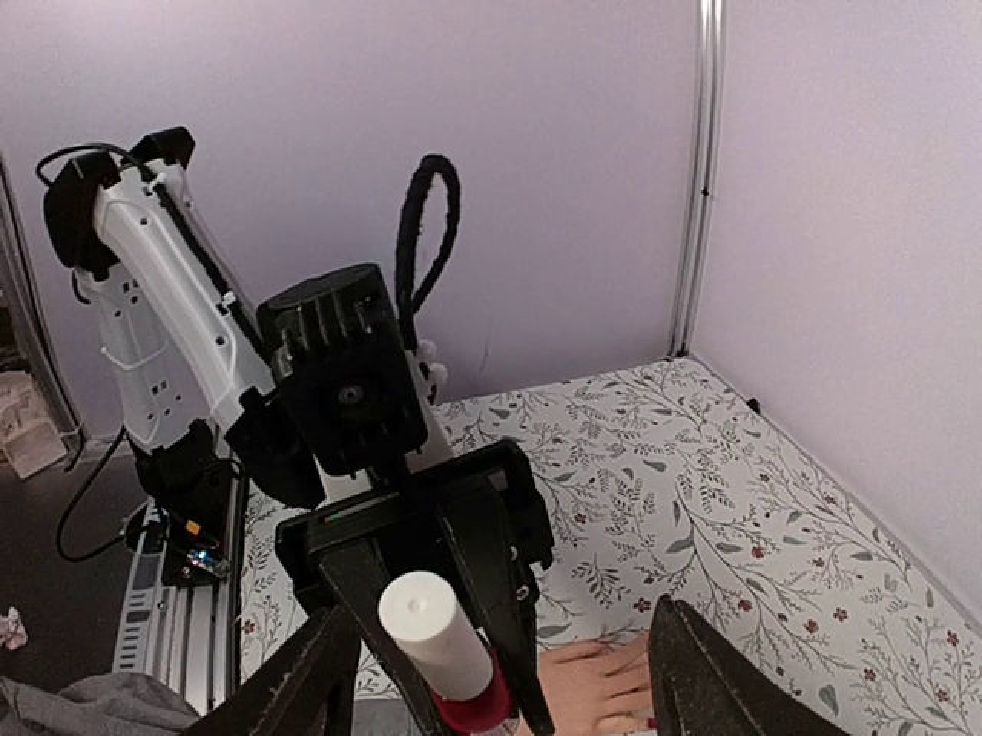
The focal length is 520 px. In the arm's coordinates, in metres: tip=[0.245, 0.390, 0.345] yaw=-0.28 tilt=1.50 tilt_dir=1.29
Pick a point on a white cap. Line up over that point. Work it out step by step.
White cap: pixel (421, 614)
Going straight down, the gripper lands at: (501, 708)
Gap right in the image ≈ -0.015 m
Gap up in the image ≈ 0.001 m
Image right, in the arm's axes = (cos(yaw), sin(yaw)) = (cos(-0.28), sin(-0.28)) = (0.961, -0.276)
Image up, in the arm's axes = (-sin(yaw), cos(yaw)) = (0.276, 0.961)
Move = gap right × image right + gap up × image up = -0.015 × (0.961, -0.276) + 0.001 × (0.276, 0.961) = (-0.014, 0.005) m
Goal = tip + move = (0.245, 0.390) + (-0.014, 0.005) = (0.231, 0.395) m
Distance to move = √((-0.014)² + 0.005²) = 0.015 m
Lined up before the move (within 0.02 m)? 0.015 < 0.02, so yes
